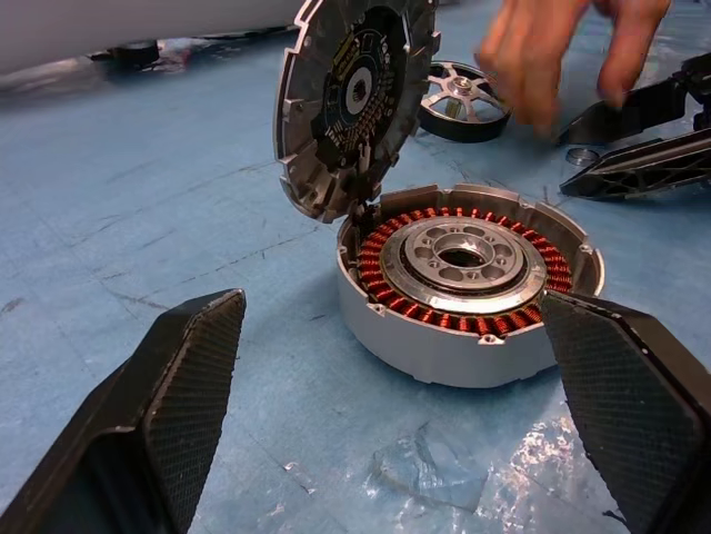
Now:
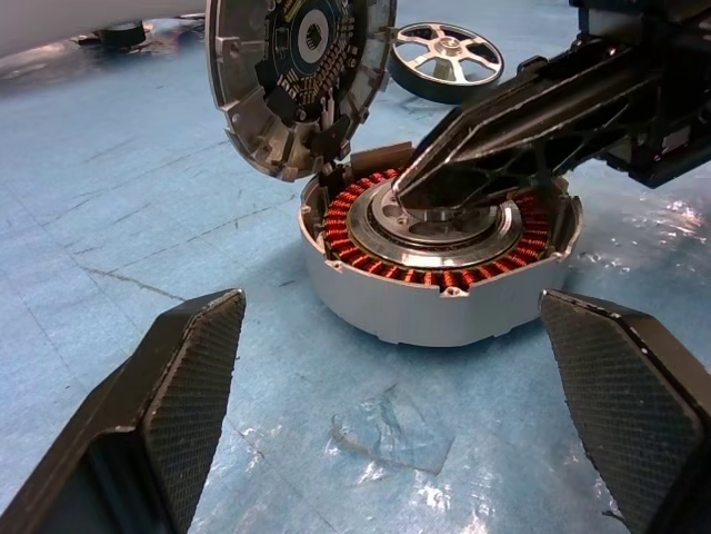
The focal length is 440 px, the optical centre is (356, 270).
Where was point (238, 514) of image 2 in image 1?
out of view
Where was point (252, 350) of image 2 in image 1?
[288, 385]
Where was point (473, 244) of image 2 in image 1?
[502, 290]
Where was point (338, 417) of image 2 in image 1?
[378, 454]
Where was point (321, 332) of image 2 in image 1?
[354, 367]
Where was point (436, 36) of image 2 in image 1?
[448, 74]
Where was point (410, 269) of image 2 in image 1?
[445, 314]
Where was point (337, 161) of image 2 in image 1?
[368, 202]
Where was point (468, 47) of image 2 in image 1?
[479, 86]
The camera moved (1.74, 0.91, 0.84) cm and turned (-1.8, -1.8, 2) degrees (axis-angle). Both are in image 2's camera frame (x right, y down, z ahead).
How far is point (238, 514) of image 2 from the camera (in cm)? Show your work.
Same point in image 1: out of view, so can't triangulate
Estimated depth ~ 10.9 cm
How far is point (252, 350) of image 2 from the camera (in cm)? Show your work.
Same point in image 1: (288, 385)
Lens distortion: small
With the camera's turn undone = (288, 385) rotated by (1.8, 1.8, -2) degrees = (306, 372)
Shift in x = 306 - 252 = 54 px
Pixels from centre = 306 - 356 = -50 px
Depth = (focal length * move right - pixels from centre * move ahead) / shift = (440 * 1.74 - (-50) * 0.84) / 54 = (765.6 - (-42)) / 54 = 807.6 / 54 = 15.0 cm
